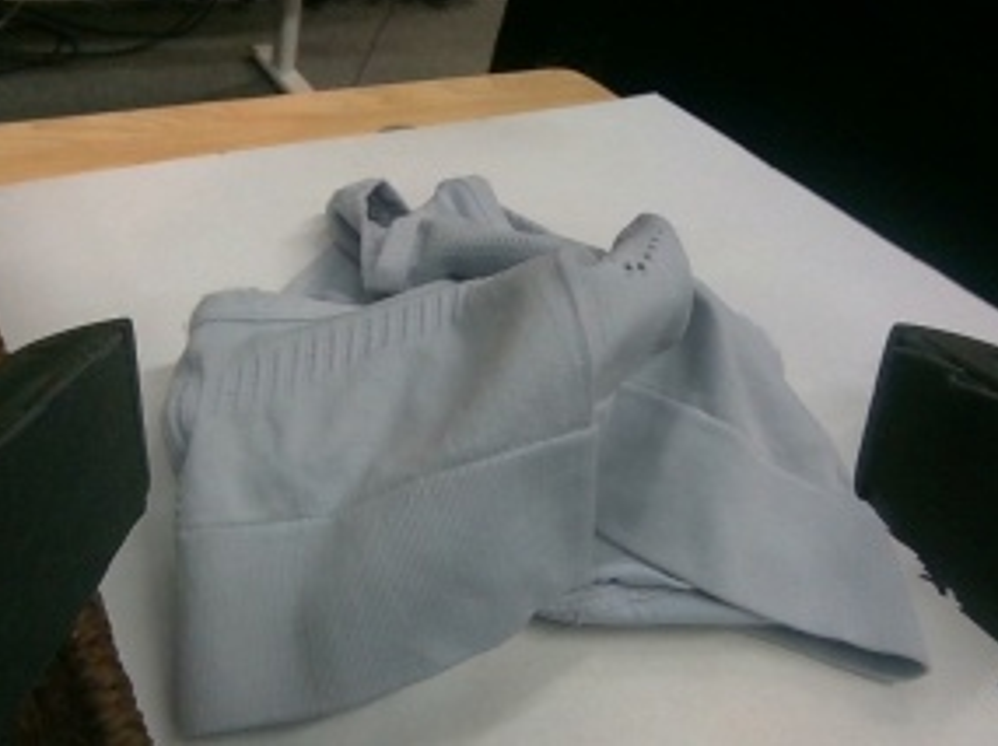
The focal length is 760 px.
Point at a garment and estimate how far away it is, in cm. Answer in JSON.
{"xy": [495, 432], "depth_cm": 22.1}
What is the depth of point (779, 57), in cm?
126.3
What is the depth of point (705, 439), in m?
0.263
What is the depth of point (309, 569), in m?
0.225
